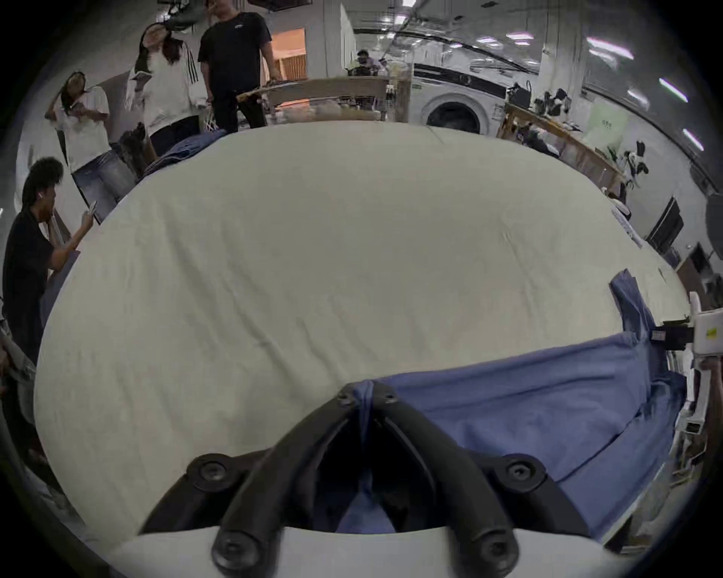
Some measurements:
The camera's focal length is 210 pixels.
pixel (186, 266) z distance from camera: 19.4 centimeters.
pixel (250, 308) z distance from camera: 17.1 centimeters.
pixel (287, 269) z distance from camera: 19.5 centimeters.
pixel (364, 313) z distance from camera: 17.4 centimeters.
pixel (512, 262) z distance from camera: 21.5 centimeters.
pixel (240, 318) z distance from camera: 16.5 centimeters.
